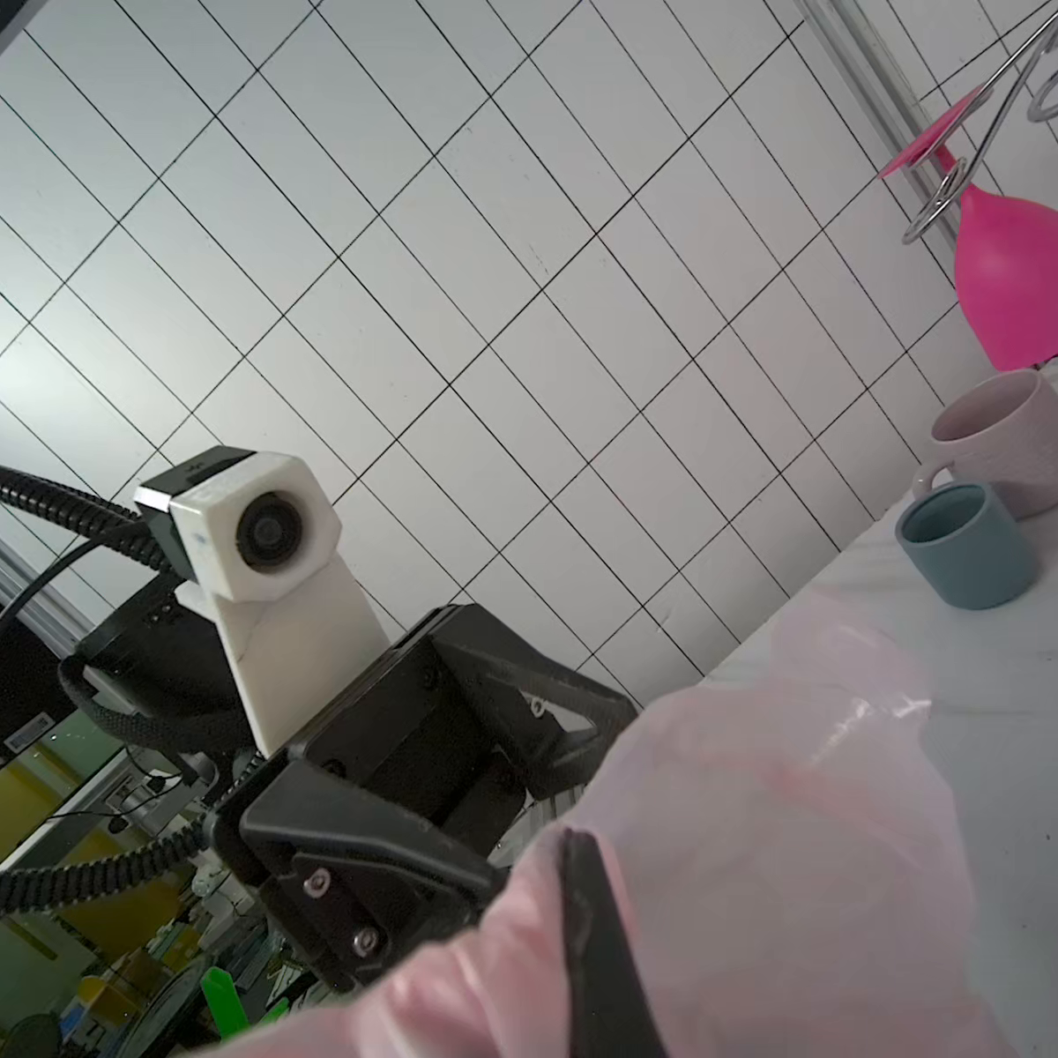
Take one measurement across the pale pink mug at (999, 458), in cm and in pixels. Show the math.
Real span ≈ 12.1 cm
Edge pixels: (957, 400), (1039, 513)
Span in pixels = √((1039 − 957)² + (513 − 400)²) = 140 px
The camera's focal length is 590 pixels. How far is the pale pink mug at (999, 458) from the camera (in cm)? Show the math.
Depth = focal length × real span ÷ span in pixels = 590 × 12.1 ÷ 140 = 51.0 cm
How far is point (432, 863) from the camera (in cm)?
13.9
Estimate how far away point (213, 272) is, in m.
0.603
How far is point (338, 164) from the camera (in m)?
0.601
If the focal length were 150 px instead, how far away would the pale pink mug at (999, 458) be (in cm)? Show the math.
Depth = focal length × real span ÷ span in pixels = 150 × 12.1 ÷ 140 = 13.0 cm
